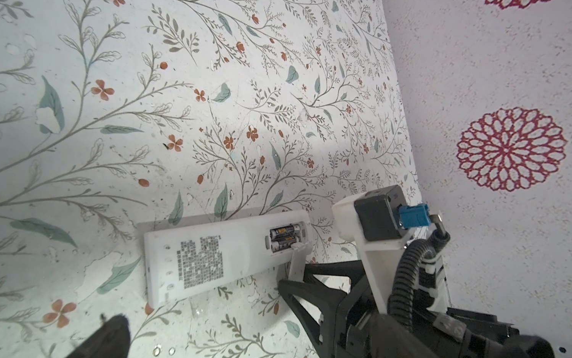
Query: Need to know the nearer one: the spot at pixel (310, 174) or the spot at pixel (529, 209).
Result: The spot at pixel (310, 174)
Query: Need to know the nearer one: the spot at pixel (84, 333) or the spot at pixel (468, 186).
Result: The spot at pixel (84, 333)
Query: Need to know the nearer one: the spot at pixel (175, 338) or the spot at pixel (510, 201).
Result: The spot at pixel (175, 338)
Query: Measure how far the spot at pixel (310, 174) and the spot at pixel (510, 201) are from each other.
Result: 546 millimetres
